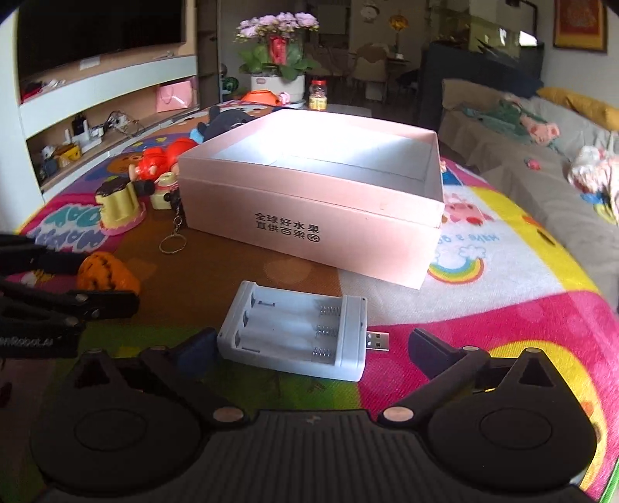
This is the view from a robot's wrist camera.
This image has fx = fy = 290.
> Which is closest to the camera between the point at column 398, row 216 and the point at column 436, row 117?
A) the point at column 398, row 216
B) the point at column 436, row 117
A)
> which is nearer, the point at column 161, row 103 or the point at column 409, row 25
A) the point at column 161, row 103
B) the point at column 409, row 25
A)
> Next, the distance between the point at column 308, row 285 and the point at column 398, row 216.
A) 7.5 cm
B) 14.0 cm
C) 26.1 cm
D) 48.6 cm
A)
